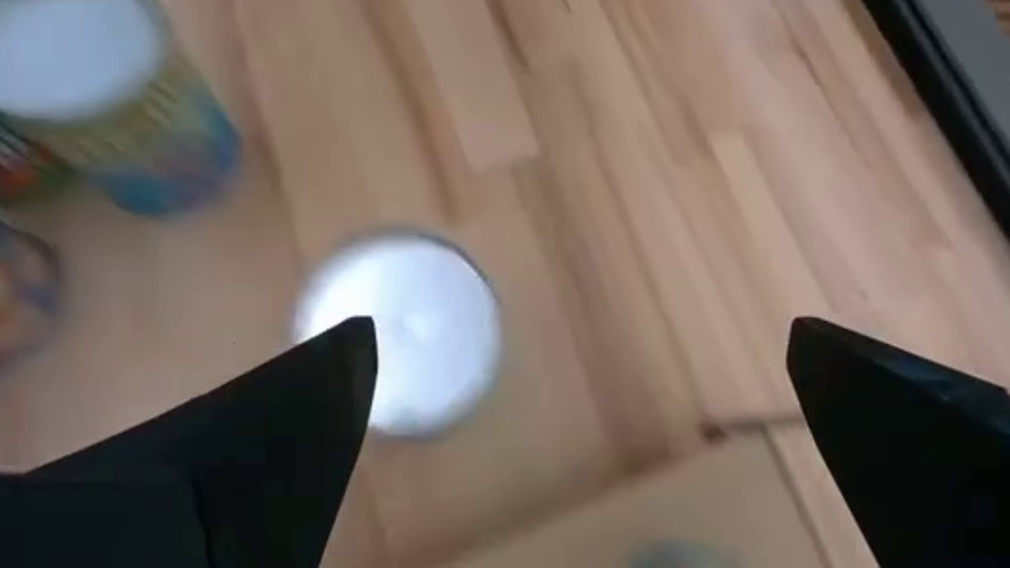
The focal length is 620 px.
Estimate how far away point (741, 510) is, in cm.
25.0
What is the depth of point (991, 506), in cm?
6.5
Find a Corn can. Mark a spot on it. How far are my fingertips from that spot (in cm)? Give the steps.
Where the fingertips would meet: at (595, 339), depth ~ 10.9 cm
Corn can: at (80, 69), depth ~ 21.7 cm
Forward = object depth - fingertip depth = 21.7 - 10.9 = 10.8 cm
Right of the fingertips ~ -17.2 cm
Down from the fingertips ~ -7.7 cm
Total distance = sqrt(forward**2 + right**2 + down**2) = sqrt(10.8**2 + (-17.2)**2 + (-7.7)**2) = 21.7 cm
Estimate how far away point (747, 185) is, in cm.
35.4
